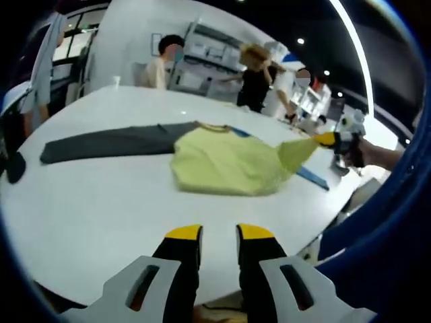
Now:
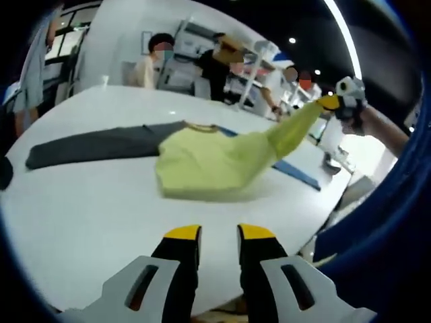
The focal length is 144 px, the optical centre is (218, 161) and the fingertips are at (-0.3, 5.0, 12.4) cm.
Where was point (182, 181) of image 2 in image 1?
[197, 177]
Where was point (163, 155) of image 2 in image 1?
[178, 152]
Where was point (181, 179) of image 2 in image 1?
[196, 175]
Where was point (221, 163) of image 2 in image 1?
[234, 162]
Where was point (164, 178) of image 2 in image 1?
[180, 174]
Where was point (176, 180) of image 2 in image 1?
[192, 176]
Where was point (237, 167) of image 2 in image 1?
[249, 166]
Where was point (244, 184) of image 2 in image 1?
[257, 182]
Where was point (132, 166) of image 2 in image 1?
[148, 163]
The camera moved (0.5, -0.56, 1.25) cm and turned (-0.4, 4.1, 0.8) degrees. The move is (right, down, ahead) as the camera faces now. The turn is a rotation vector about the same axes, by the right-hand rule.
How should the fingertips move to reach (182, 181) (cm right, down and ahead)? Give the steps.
Same point in image 1: (197, 177)
Lens distortion: small
With the camera's turn undone = (197, 177) rotated by (0.4, -4.1, -0.8) degrees = (187, 177)
Shift in x = 187 - 182 = 5 px, too small to triangulate
Depth ≈ 22.3 cm
Right of the camera ≈ -5.8 cm
Down from the camera ≈ 3.1 cm
From the fingertips = (right, down, depth) - fingertips = (-5.8, 3.1, 22.3) - (-0.3, 5.0, 12.4) = (-5.5, -1.9, 9.9) cm
If I closed now, would that point be between the fingertips? no
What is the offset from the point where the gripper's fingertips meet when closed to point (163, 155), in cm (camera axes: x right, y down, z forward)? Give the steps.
Same point in image 1: (178, 152)
Lens distortion: small
With the camera's turn undone = (178, 152) rotated by (0.4, -4.1, -0.8) degrees = (167, 151)
Shift in x = 167 - 163 = 4 px, too small to triangulate
Depth ≈ 25.6 cm
Right of the camera ≈ -10.5 cm
Down from the camera ≈ -1.3 cm
From the fingertips = (right, down, depth) - fingertips = (-10.5, -1.3, 25.6) - (-0.3, 5.0, 12.4) = (-10.2, -6.3, 13.2) cm
If I closed now, would that point be between the fingertips? no
